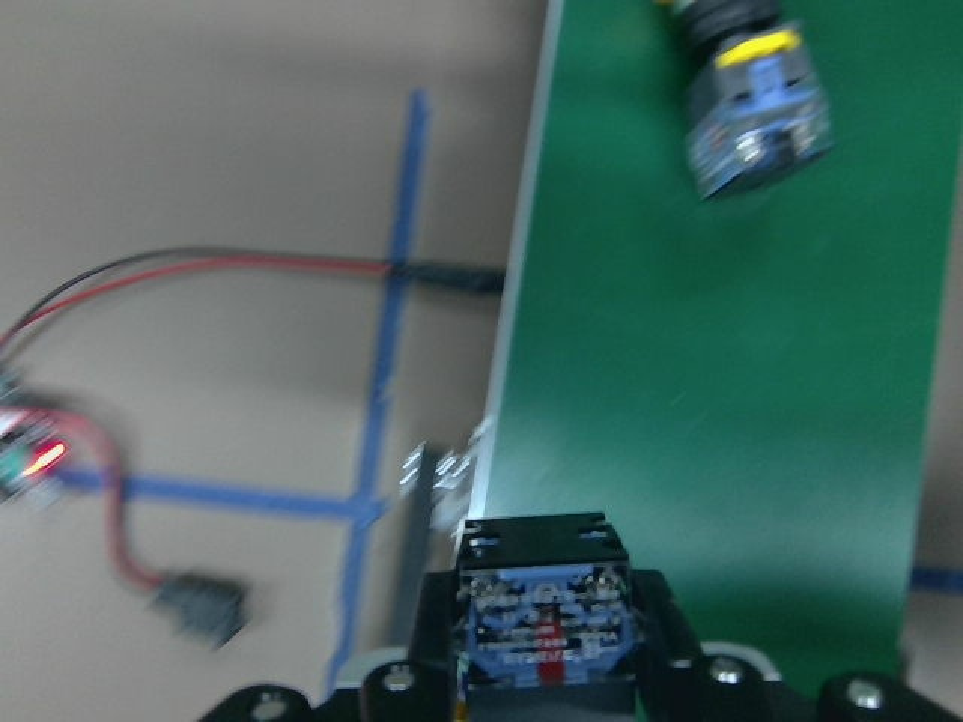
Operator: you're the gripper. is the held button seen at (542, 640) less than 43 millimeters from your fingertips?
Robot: Yes.
